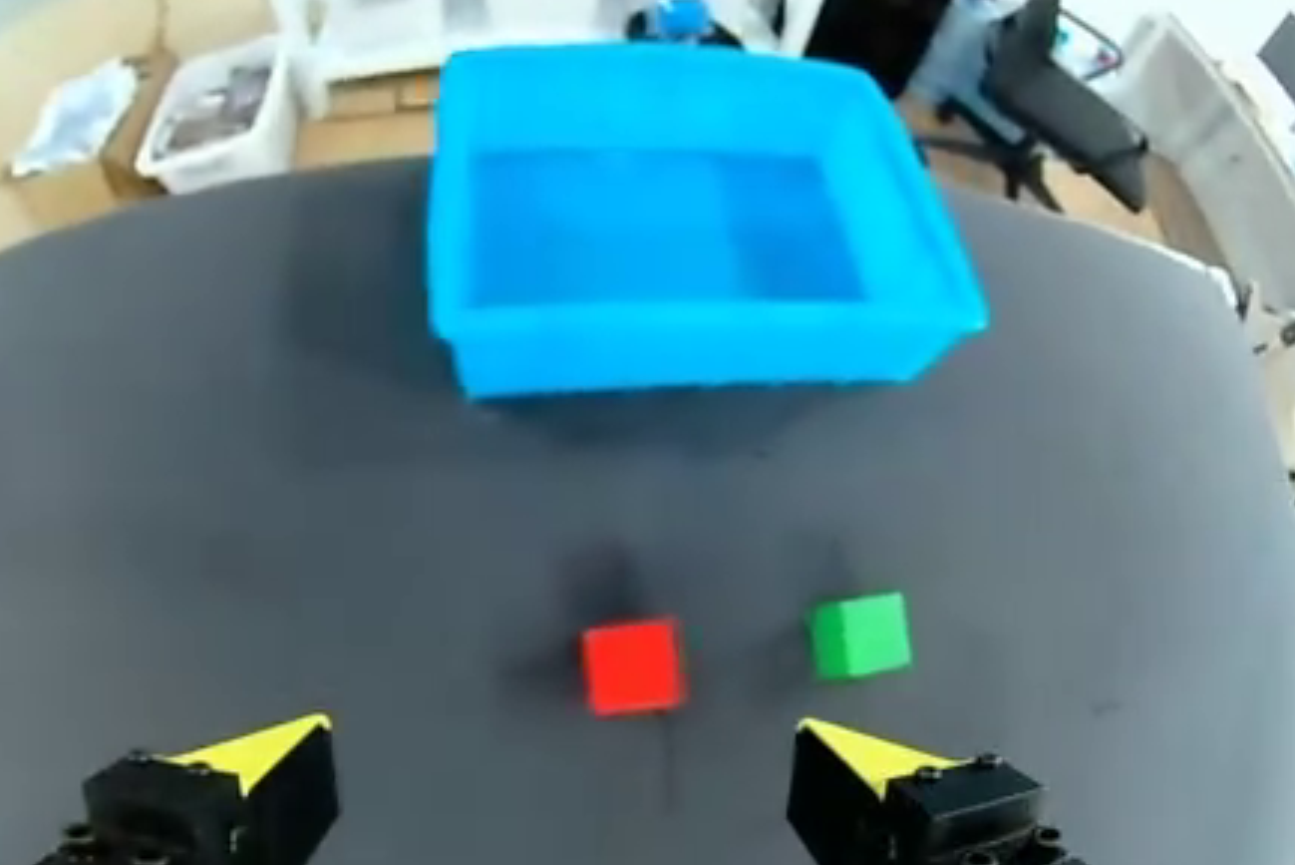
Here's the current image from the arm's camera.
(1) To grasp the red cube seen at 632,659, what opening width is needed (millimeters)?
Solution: I'd estimate 33 millimeters.
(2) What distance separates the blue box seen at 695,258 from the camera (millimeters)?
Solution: Close to 298 millimeters.
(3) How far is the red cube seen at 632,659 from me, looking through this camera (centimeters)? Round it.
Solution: The depth is 22 centimeters.
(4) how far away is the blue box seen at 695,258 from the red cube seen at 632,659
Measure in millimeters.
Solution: About 200 millimeters apart.
